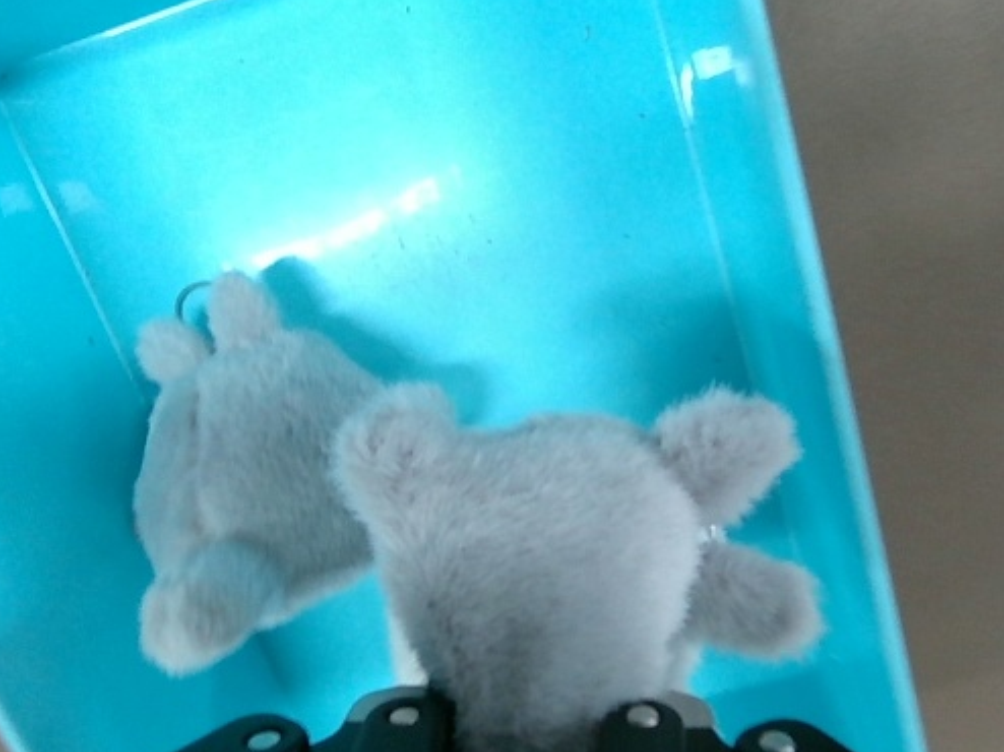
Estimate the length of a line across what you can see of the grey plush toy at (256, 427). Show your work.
Physical span ≈ 10.8 cm
Opposite edges: (254, 630), (259, 284)
Span in the image = sqrt((259 - 254)^2 + (630 - 284)^2) = 346 px
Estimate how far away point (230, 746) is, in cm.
11.0
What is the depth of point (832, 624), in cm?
28.4
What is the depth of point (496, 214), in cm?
26.6
